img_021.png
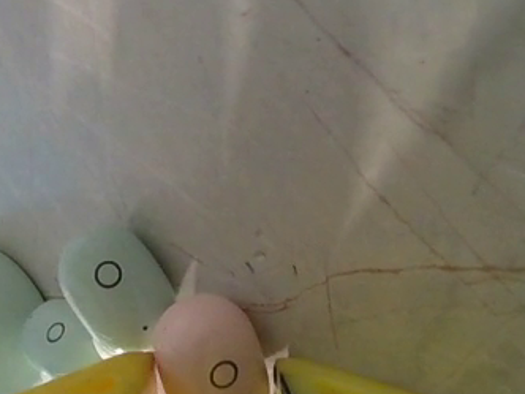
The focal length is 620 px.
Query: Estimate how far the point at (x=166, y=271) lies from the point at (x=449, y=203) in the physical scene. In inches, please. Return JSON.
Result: {"answer_in": 2.1}
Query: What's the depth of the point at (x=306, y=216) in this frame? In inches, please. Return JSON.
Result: {"answer_in": 3.1}
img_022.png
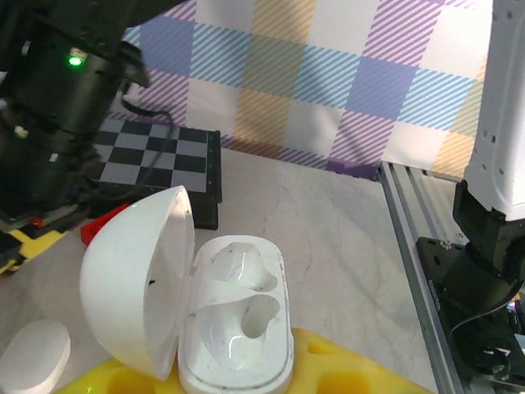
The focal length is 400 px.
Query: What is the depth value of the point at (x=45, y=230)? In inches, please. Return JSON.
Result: {"answer_in": 10.1}
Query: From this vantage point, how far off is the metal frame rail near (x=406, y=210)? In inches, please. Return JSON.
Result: {"answer_in": 23.2}
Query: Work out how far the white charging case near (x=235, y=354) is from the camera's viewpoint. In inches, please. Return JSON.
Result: {"answer_in": 2.7}
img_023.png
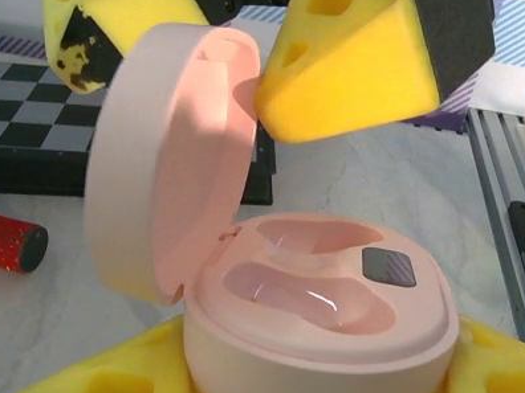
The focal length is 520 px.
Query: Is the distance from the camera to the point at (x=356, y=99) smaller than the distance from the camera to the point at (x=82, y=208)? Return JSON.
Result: {"answer": true}
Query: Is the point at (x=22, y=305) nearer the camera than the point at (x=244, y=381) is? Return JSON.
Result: {"answer": false}
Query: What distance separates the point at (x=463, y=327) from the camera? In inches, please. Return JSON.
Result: {"answer_in": 3.1}
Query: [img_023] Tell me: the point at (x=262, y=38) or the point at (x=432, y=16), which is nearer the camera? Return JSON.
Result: {"answer": "point at (x=432, y=16)"}
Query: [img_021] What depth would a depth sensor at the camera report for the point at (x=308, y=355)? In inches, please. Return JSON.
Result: {"answer_in": 3.5}
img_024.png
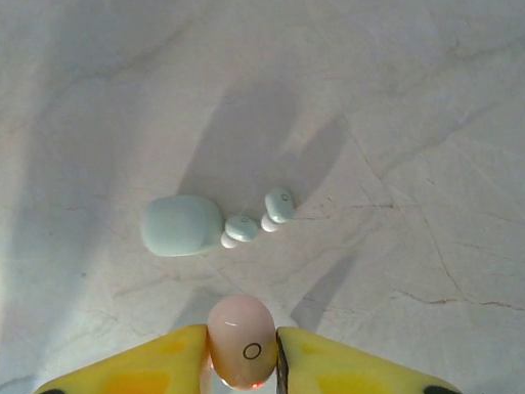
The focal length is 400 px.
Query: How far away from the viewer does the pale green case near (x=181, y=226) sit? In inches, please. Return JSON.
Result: {"answer_in": 10.2}
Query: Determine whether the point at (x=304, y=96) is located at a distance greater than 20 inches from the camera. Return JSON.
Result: {"answer": false}
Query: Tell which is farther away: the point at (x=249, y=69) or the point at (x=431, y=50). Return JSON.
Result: {"answer": "point at (x=249, y=69)"}
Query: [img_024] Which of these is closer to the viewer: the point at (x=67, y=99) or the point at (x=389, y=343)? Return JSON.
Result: {"answer": "point at (x=389, y=343)"}
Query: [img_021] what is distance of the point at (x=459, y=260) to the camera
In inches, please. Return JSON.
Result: {"answer_in": 2.6}
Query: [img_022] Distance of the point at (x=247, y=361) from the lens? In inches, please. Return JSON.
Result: {"answer_in": 2.6}
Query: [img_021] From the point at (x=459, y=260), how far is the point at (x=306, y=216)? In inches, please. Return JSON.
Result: {"answer_in": 0.7}
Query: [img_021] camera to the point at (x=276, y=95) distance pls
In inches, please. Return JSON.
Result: {"answer_in": 2.8}
